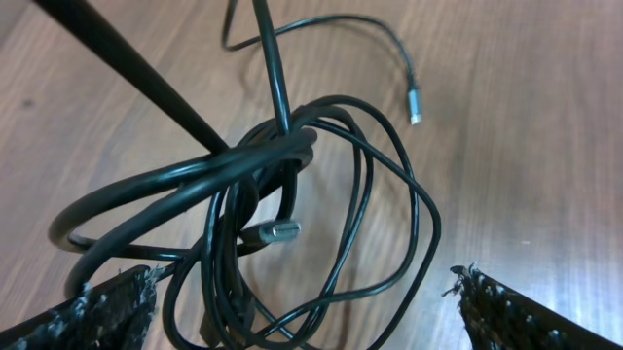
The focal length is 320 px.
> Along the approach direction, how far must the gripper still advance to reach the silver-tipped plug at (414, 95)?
21.5 cm
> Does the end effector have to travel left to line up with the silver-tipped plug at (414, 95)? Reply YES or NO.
NO
